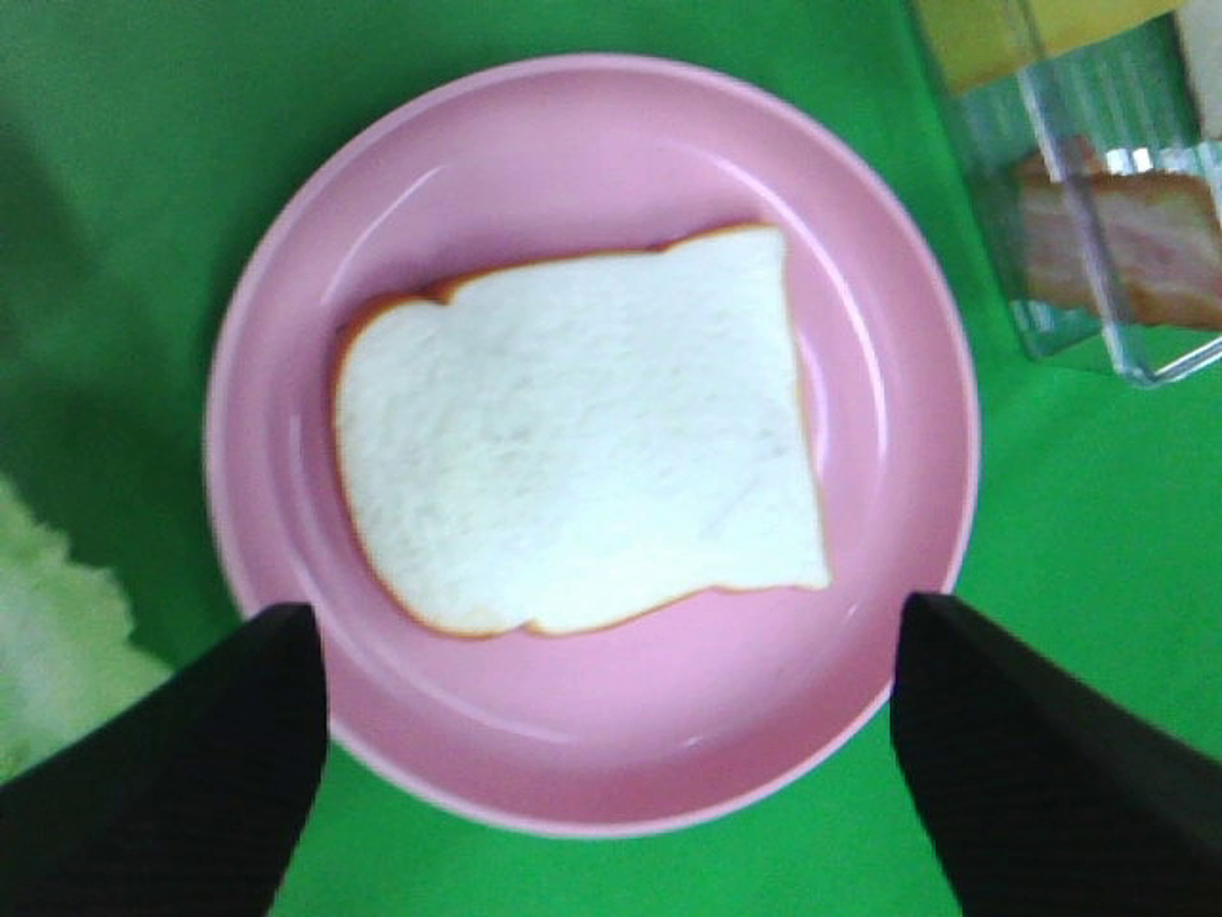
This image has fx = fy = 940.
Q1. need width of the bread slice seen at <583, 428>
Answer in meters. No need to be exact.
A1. 0.12m.

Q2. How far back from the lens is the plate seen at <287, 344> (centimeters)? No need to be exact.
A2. 23cm.

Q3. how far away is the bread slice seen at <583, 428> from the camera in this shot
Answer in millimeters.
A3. 243mm.

